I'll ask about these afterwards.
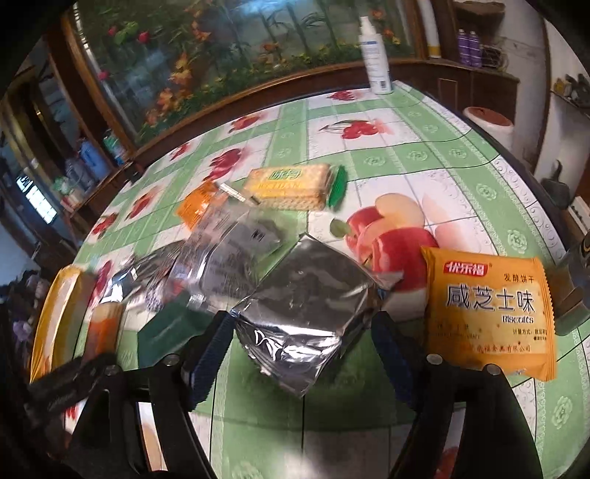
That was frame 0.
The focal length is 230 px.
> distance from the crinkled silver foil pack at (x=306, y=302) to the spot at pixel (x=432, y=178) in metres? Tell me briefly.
Just about 0.164 meters.
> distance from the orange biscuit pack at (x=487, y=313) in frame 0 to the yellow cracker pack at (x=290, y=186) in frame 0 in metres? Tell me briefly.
Straight line: 0.174 meters.
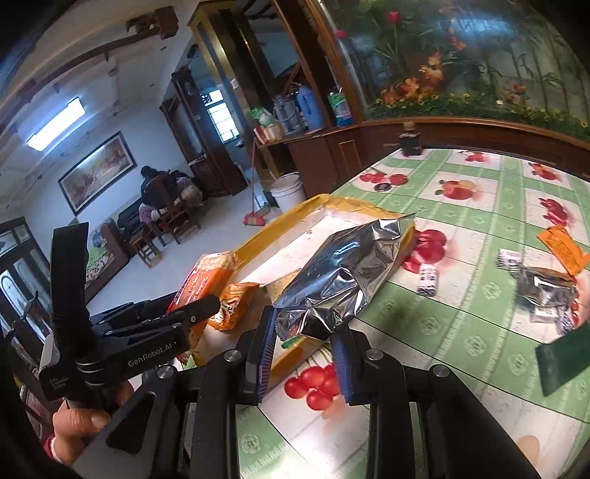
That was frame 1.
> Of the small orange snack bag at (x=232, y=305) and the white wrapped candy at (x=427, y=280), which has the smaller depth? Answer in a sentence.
The white wrapped candy is nearer.
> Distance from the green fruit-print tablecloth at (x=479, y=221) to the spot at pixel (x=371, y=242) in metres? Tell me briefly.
Around 0.263 meters, point to point.
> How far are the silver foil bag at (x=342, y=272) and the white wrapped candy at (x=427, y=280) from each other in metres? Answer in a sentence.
I get 0.152 meters.
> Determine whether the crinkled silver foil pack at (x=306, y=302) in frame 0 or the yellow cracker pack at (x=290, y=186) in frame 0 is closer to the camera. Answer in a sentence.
The crinkled silver foil pack is closer to the camera.
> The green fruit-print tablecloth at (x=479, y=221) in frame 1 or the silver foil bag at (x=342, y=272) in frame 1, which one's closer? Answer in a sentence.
That's the silver foil bag.
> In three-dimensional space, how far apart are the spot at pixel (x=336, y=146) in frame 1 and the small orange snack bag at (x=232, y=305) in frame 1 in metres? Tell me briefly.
Somewhere around 1.394 meters.
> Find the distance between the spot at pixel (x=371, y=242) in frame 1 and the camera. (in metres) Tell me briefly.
Somewhere near 0.120 meters.
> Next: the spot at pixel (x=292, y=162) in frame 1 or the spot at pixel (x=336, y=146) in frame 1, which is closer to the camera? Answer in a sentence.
The nearer one is the spot at pixel (x=336, y=146) in frame 1.
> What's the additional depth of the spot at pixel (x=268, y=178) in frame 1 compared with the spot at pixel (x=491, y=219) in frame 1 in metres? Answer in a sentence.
The spot at pixel (x=268, y=178) in frame 1 is 2.068 meters farther back.
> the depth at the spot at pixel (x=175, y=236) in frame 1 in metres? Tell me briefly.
2.976 meters or so.
